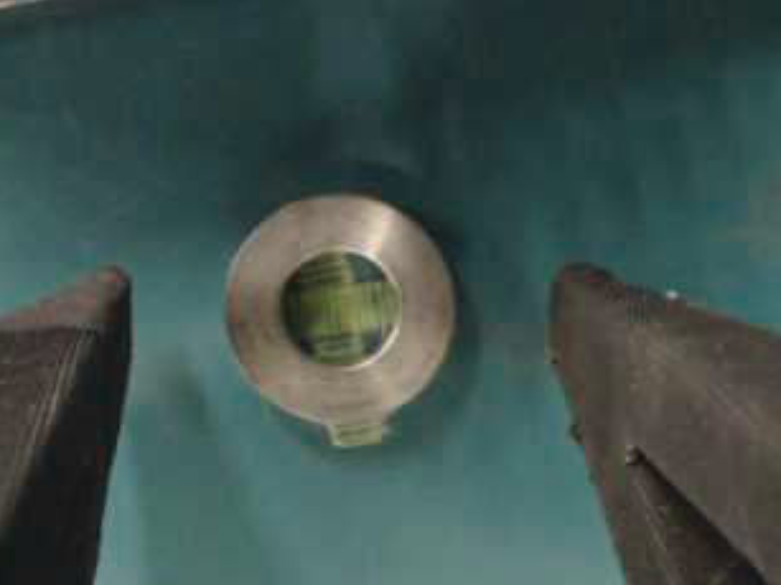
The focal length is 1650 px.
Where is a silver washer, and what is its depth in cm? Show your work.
Pixel: (352, 400)
Opposite edges: (243, 248), (436, 371)
Size in the image = √((436 − 243)² + (371 − 248)²) = 229 px
Actual size ≈ 2.4 cm
Depth = focal length × actual size / size in the image = 1650 × 2.4 / 229 = 17.3 cm
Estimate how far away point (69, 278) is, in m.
0.18
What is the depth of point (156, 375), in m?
0.18
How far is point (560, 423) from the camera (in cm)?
17.7
